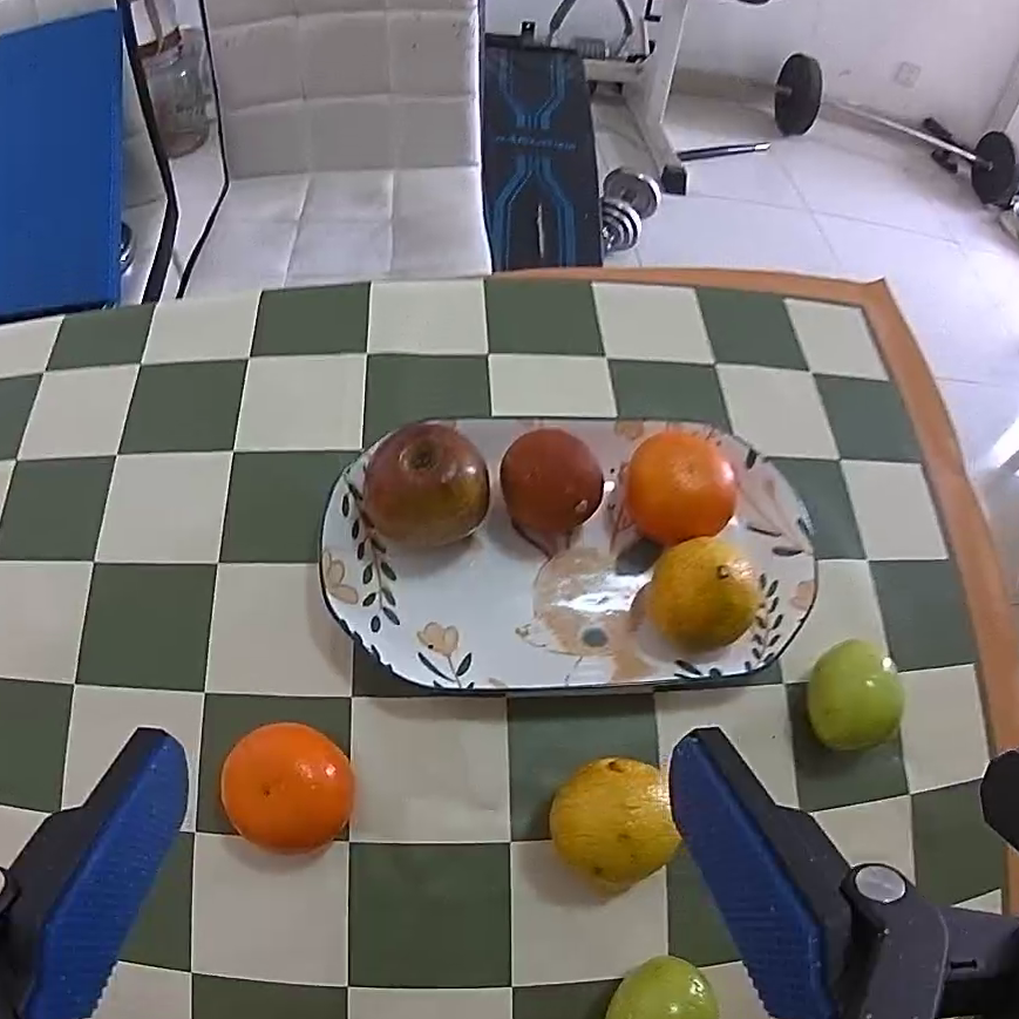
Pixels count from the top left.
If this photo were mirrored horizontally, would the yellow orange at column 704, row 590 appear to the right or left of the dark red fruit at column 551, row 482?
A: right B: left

B

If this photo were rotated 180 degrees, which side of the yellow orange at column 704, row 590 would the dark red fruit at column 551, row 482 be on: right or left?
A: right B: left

A

